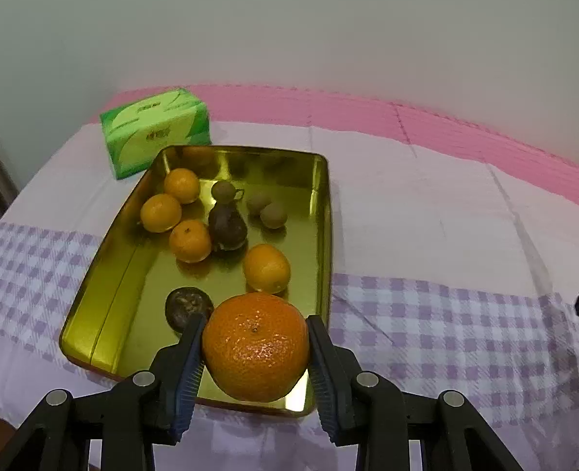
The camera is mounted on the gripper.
- Camera distance of the green tissue box at pixel column 156, row 132? A rough figure will do.
- 32 cm
- Between the spot at column 438, row 277 and the big round orange mandarin at pixel column 255, row 348, what's closest to the camera?
- The big round orange mandarin at pixel column 255, row 348
- Verify: the spot at column 268, row 458 has smaller depth from the camera than the spot at column 105, row 44. (Y/N)
- Y
- The spot at column 372, row 218 vs the spot at column 302, row 265: is the first one nearer the camera? (Y/N)
- N
- what depth is the spot at column 473, row 390 at
A rough figure will do.
- 19 cm
- What is the distance between the camera and the spot at column 53, row 337? A rough figure will do.
- 19 cm
